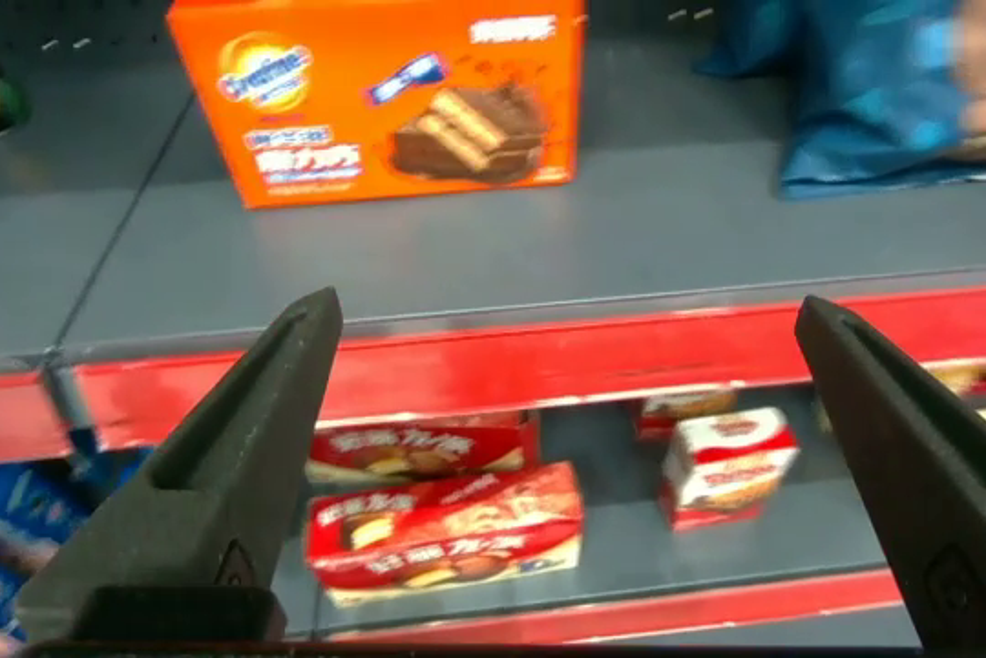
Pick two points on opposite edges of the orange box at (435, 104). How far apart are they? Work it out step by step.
Actual size ≈ 18.8 cm
Endpoints: (201, 104), (577, 104)
Size in the image = 577 − 201 = 376 px
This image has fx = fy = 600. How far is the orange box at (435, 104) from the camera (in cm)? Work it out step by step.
Depth = focal length × actual size / size in the image = 600 × 18.8 / 376 = 30.0 cm
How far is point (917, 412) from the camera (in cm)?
9.0
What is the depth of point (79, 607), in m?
0.060
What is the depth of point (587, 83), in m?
0.445
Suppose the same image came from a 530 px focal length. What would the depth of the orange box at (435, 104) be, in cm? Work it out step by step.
Depth = focal length × actual size / size in the image = 530 × 18.8 / 376 = 26.5 cm
